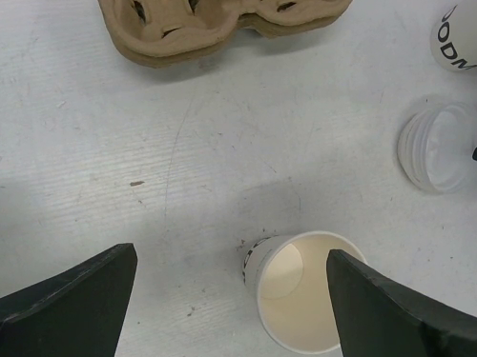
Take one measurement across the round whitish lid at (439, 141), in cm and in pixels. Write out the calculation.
True size ≈ 9.6 cm
Edge pixels: (421, 189), (454, 103)
Apparent size = √((454 - 421)² + (189 - 103)²) = 92 px
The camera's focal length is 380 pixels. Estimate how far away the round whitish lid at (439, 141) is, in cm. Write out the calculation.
Distance from the camera = focal length × true size / apparent size = 380 × 9.6 / 92 = 39.7 cm
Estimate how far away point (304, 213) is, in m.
0.377
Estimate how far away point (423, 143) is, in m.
0.377
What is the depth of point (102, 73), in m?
0.332
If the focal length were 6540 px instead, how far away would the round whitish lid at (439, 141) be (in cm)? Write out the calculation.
Distance from the camera = focal length × true size / apparent size = 6540 × 9.6 / 92 = 682.4 cm
